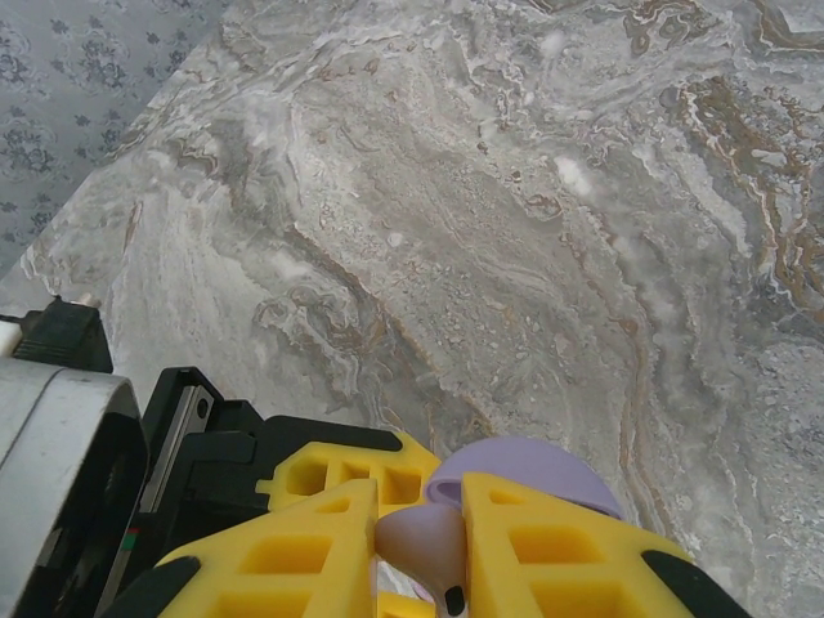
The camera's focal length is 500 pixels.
[request] If you had to move the rounded lilac charging case at [534, 461] by hand to line it up with the gripper, which sideways direction in the image would you move it?
[reply] left
[request] From the lilac earbud at [419, 552], in which camera directions and by how much does the rounded lilac charging case at [534, 461] lie? Left/right, up/down, forward/back please.
[reply] 2.8 cm right, 0.5 cm up, 3.5 cm forward
